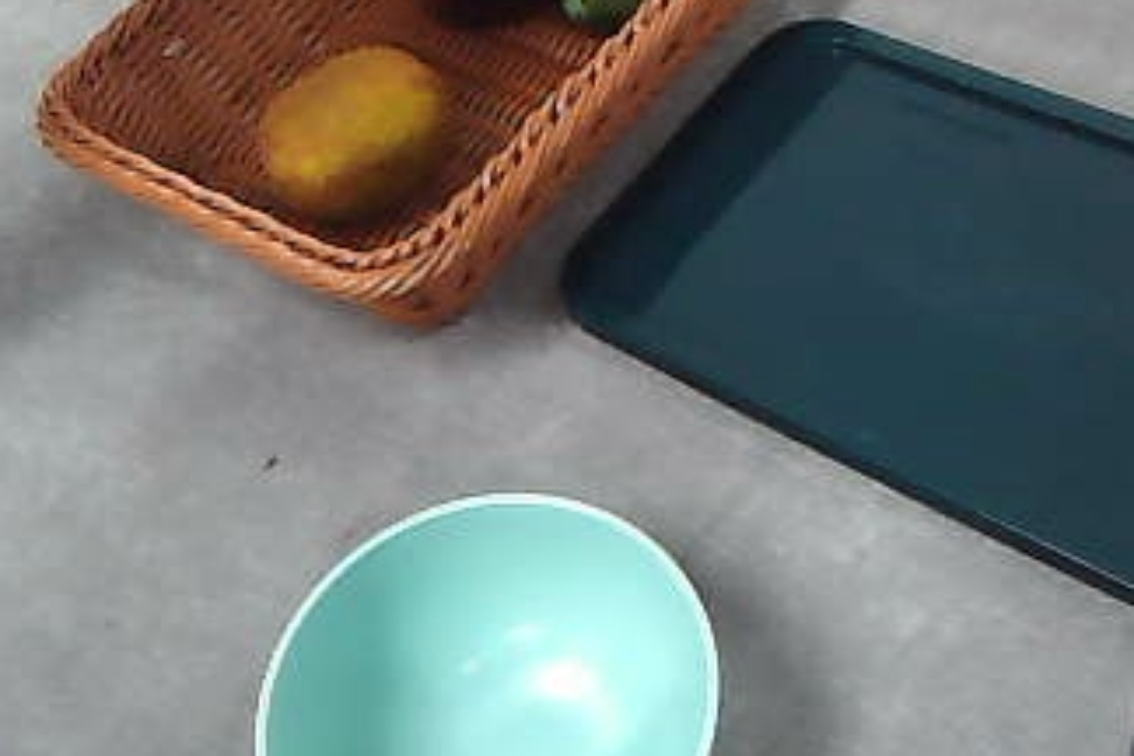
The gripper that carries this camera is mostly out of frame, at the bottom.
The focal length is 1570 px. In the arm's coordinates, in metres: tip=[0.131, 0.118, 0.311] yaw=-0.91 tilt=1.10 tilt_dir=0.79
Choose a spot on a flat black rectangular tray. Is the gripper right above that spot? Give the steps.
Flat black rectangular tray: at (1051, 330)
Spot straight below the gripper: below the picture
Gap right in the picture ≈ 0.090 m
Gap up in the picture ≈ 0.272 m
Picture right, in the arm's axes = (cos(yaw), sin(yaw)) = (cos(-0.91), sin(-0.91)) = (0.614, -0.790)
Picture up, in the arm's axes = (-sin(yaw), cos(yaw)) = (0.790, 0.614)
Move = gap right × picture right + gap up × picture up = 0.090 × (0.614, -0.790) + 0.272 × (0.790, 0.614) = (0.270, 0.096) m
Target = tip + move = (0.131, 0.118) + (0.270, 0.096) = (0.401, 0.214) m
Distance to move = √(0.270² + 0.096²) = 0.287 m
Lined up (within 0.02 m)? 0.287 ≥ 0.02, so no
